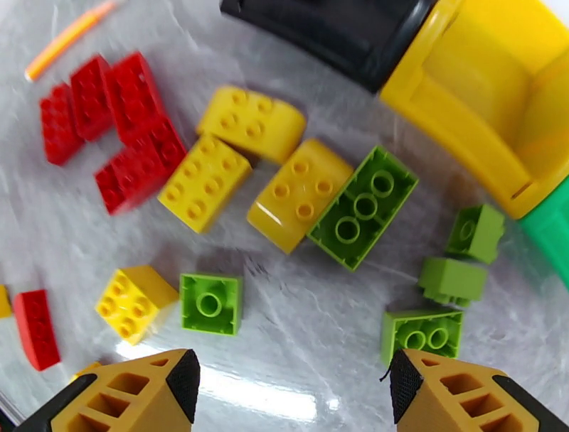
Which of the green lego located at (352, 224) or the square green brick located at (212, 299) does not have the other one to its right, from the camera's view? -> The green lego.
Could a small rightward step, from the camera's view, help line the gripper up with the square green brick located at (212, 299)? -> No.
Sliding the camera sideways to get the yellow bin located at (481, 78) out of the shot quickest, which way should it move, right or left? -> Left.
